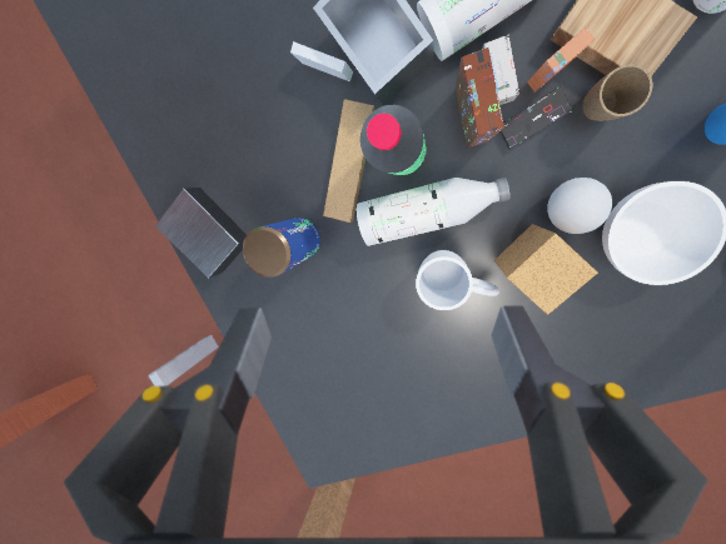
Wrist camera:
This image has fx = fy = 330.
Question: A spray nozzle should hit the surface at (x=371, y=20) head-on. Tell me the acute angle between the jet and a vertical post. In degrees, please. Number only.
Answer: 0

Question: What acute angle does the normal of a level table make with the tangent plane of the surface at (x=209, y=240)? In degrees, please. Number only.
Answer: 90

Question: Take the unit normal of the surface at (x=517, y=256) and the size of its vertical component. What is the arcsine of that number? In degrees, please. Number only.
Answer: 0

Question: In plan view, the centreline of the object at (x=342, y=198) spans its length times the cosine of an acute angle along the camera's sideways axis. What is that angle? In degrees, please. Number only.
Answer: 78

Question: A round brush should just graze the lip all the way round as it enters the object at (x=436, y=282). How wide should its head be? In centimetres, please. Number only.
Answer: 6.6

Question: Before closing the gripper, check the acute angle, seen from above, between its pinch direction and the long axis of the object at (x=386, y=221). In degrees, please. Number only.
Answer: 14

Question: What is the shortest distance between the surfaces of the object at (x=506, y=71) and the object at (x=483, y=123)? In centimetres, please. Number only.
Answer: 1.4

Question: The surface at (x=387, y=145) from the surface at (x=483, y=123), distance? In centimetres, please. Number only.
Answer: 11.3

